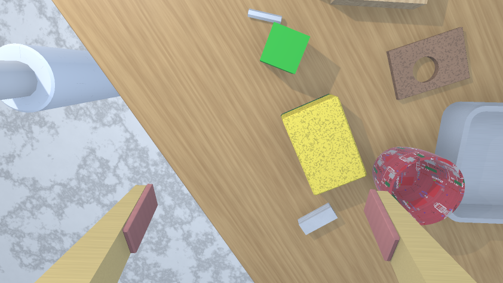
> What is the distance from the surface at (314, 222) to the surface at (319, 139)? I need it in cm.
14 centimetres
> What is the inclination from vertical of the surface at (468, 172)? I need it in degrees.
90 degrees
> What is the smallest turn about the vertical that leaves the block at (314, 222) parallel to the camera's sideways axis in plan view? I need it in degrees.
33 degrees
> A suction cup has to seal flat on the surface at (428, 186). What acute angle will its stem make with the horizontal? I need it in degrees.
10 degrees
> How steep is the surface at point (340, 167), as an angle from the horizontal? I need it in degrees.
0 degrees
